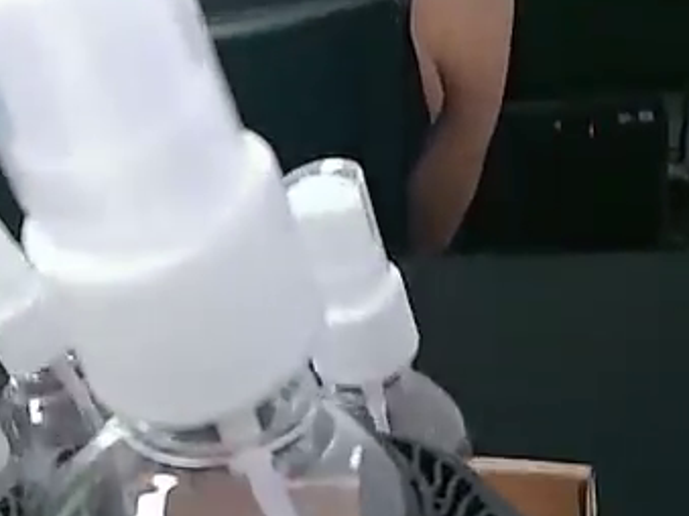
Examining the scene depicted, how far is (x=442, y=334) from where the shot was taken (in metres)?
0.402

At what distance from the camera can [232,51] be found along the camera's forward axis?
592mm

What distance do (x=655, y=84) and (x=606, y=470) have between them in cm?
170.1

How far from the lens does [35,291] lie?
21.3 cm

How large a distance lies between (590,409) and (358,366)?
0.605ft

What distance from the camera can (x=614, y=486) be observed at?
30.7 cm

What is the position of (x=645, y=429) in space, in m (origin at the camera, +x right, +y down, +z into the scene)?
(0.106, 0.061, 0.330)

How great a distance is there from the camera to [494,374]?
1.218 feet

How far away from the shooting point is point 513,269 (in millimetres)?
443

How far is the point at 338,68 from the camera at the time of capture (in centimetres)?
62.3

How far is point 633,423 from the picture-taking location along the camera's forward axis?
0.333m

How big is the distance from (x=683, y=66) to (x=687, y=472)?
1.686m

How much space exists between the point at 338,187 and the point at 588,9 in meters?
1.789

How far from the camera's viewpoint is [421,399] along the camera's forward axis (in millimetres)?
199

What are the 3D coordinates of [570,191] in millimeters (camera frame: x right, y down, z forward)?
(449, -131, 1880)

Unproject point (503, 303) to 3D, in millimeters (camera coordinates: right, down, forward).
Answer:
(71, 21, 417)
